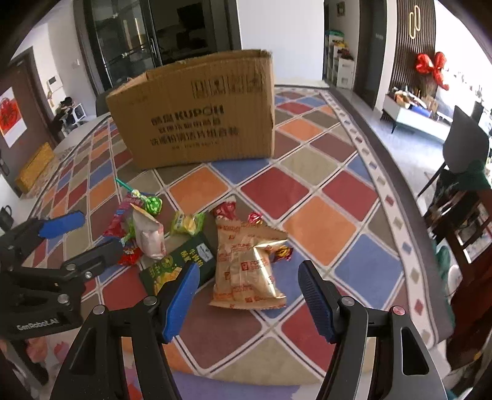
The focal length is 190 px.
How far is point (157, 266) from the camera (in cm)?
17.6
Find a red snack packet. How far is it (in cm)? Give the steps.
Pixel: (226, 210)
Opposite edges: (210, 210), (235, 207)
Span in pixels = √((235 − 210)² + (210 − 207)²) = 25 px
Actual span ≈ 2.9 cm
Distance from the camera = focal length × actual span / span in pixels = 190 × 2.9 / 25 = 22.0 cm
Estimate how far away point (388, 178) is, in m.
0.238
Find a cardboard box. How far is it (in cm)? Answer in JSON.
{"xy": [207, 107], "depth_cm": 20.4}
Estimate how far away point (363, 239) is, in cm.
18.5
